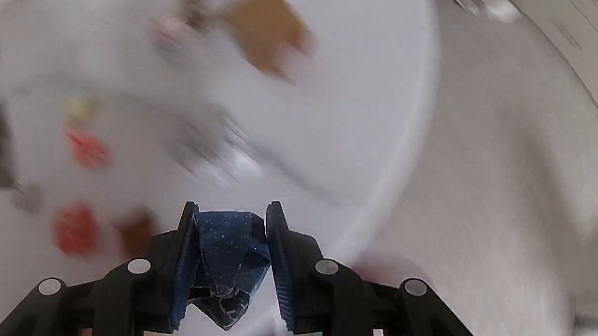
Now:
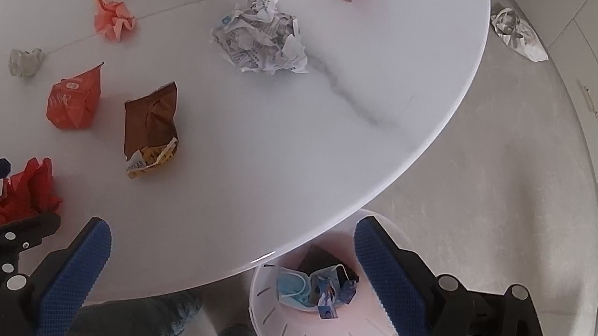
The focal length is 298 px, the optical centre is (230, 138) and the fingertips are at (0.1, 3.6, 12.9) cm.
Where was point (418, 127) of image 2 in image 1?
[364, 186]
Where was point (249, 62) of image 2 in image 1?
[204, 173]
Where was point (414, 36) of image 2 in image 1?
[353, 90]
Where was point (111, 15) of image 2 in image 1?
[86, 148]
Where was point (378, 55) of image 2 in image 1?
[319, 125]
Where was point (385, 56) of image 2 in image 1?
[326, 123]
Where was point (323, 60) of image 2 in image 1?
[269, 147]
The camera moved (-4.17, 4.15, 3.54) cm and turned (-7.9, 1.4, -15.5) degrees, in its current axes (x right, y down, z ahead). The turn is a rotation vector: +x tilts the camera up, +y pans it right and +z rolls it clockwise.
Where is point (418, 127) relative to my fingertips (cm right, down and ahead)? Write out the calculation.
In image 1: (364, 186)
Lens distortion: too large to triangulate
Estimated depth ≈ 18.2 cm
Right of the camera ≈ 13.4 cm
Down from the camera ≈ -0.7 cm
Offset = (right, down, depth) - fingertips = (13.4, -0.7, 18.2) - (0.1, 3.6, 12.9) = (13.3, -4.3, 5.3) cm
Between the fingers? no
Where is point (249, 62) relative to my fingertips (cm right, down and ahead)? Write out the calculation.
In image 1: (204, 173)
Lens distortion: small
Without the rotation = (204, 173) rotated by (7.9, -1.4, 15.5) degrees = (194, 123)
Shift in y = 123 - 62 = 61 px
Pixels from centre = 123 - 138 = -15 px
Depth = (focal length * move down - pixels from centre * move ahead) / shift = (298 * 4.15 - (-15) * 3.54) / 61 = (1236.7 - (-53.1)) / 61 = 1289.8 / 61 = 21.1 cm
Right of the camera = (x - centre x) * depth / focal length = (249 - 230) * 21.1 / 298 = 1.3 cm
Down from the camera = (y - centre y) * depth / focal length = (62 - 138) * 21.1 / 298 = -5.4 cm
Offset = (right, down, depth) - fingertips = (1.3, -5.4, 21.1) - (0.1, 3.6, 12.9) = (1.2, -9.0, 8.2) cm
Between the fingers? no
